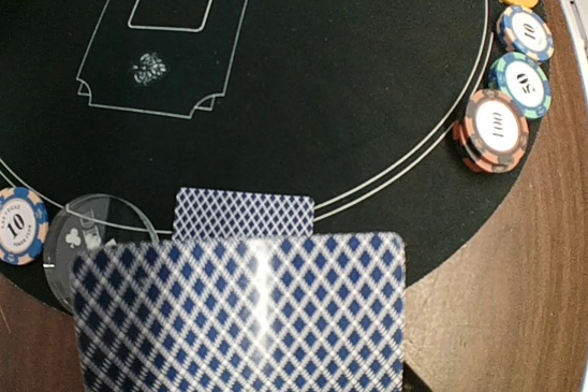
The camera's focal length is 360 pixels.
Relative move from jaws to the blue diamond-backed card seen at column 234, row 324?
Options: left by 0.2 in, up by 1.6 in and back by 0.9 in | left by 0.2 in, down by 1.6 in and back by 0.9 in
left by 0.2 in, up by 1.6 in and back by 0.9 in
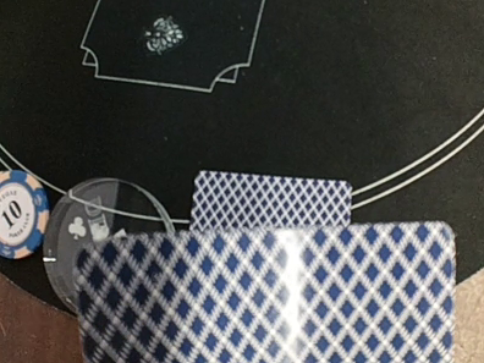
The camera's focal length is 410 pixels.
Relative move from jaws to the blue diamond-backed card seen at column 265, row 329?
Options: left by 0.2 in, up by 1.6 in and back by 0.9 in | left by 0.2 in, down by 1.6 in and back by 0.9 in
left by 0.2 in, up by 1.6 in and back by 0.9 in
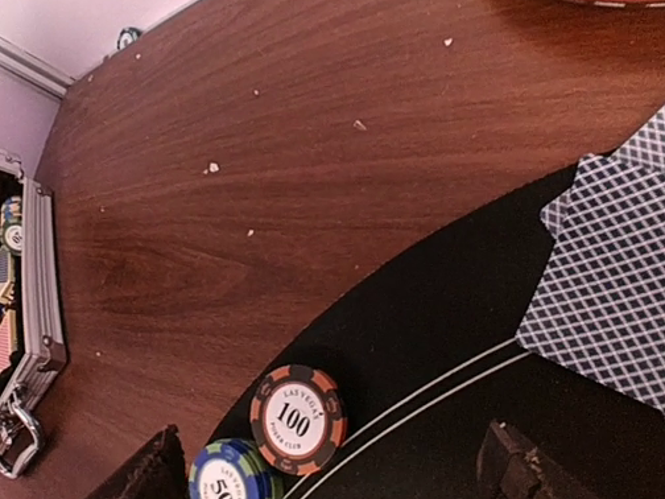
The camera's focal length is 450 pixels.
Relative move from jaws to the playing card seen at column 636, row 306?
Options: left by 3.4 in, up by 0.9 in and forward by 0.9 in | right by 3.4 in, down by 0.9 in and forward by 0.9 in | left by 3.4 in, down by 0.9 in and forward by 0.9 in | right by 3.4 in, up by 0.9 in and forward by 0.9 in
right by 3.4 in, up by 0.9 in and forward by 0.9 in
